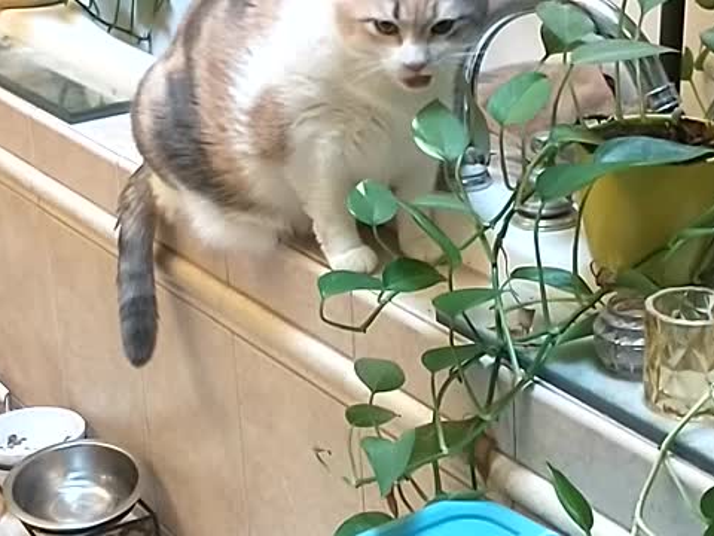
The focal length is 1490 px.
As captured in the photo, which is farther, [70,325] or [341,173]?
[70,325]

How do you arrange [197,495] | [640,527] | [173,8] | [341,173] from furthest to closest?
1. [173,8]
2. [197,495]
3. [341,173]
4. [640,527]

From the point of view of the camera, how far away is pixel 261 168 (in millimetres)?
1318

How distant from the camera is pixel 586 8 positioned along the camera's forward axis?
3.82ft

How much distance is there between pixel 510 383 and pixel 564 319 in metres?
0.07

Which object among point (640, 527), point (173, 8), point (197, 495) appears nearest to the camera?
point (640, 527)

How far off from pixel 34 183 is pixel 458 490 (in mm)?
826

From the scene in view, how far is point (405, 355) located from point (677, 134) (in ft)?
0.92

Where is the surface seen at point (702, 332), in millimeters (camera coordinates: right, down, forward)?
(232, 43, 999)

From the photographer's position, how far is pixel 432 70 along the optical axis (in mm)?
1170

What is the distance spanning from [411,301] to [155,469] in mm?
606

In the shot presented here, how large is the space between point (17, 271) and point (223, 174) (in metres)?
0.68

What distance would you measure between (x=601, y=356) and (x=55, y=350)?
3.25 feet

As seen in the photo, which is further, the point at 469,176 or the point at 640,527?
the point at 469,176

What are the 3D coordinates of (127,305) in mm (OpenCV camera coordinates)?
(-238, 39, 1551)

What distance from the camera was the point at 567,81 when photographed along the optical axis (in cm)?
119

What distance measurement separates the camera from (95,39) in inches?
81.4

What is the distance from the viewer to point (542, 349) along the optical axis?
3.54ft

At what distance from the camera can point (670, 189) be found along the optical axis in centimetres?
105

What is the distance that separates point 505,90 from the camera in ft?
3.44

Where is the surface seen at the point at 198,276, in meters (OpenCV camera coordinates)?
(-0.16, 0.01, 1.53)

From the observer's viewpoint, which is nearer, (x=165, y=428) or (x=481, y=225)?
(x=481, y=225)

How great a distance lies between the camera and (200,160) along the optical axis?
1.39 meters
